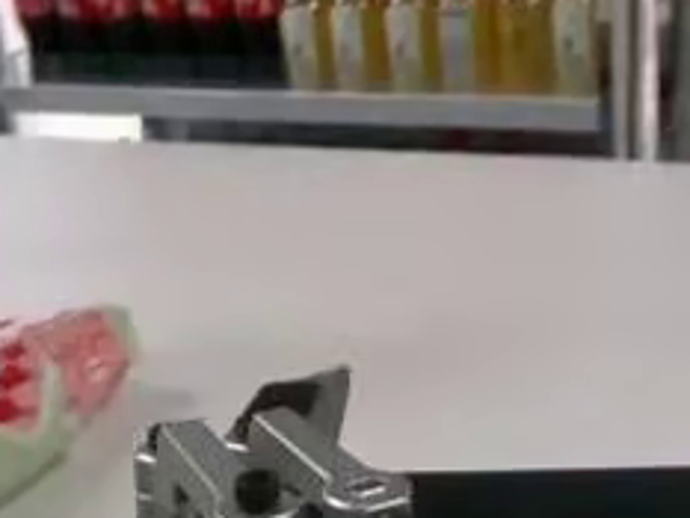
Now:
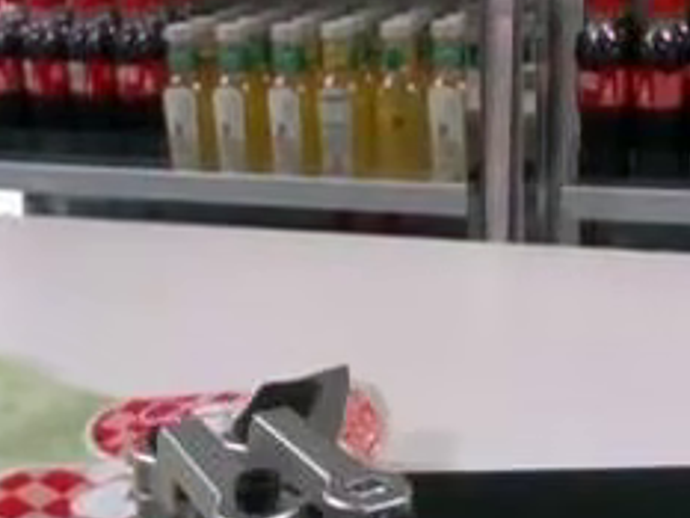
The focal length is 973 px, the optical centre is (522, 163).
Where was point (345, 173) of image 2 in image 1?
[467, 89]
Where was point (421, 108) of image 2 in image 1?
[545, 20]
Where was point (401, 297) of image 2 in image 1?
[565, 222]
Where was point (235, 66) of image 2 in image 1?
out of view
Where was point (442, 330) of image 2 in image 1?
[617, 258]
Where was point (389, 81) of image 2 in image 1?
out of view
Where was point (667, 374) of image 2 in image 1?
out of view
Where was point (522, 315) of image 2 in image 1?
out of view
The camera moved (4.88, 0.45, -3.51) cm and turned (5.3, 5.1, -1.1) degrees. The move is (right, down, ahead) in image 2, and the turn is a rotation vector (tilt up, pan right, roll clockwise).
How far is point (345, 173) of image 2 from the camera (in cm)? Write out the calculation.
In image 1: (467, 89)
Lens distortion: small
With the camera's turn undone = (467, 89) rotated by (-5.3, -5.1, 1.1) degrees = (380, 177)
Parallax in x = 380 − 345 = 35 px
Pixels from centre = 380 − 522 = -142 px
Depth = (focal length × move right − pixels from centre × move ahead) ÷ parallax = (973 × 4.88 − (-142) × (-3.51)) ÷ 35 = (4748.24 − 498.42) ÷ 35 = 4249.82 ÷ 35 = 121.4 cm
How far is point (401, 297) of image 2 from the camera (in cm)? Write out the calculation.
In image 1: (565, 222)
Lens distortion: small
With the camera's turn undone = (565, 222) rotated by (-5.3, -5.1, 1.1) degrees = (476, 313)
Parallax in x = 476 − 401 = 75 px
Pixels from centre = 476 − 522 = -46 px
Depth = (focal length × move right − pixels from centre × move ahead) ÷ parallax = (973 × 4.88 − (-46) × (-3.51)) ÷ 75 = (4748.24 − 161.46) ÷ 75 = 4586.78 ÷ 75 = 61.2 cm
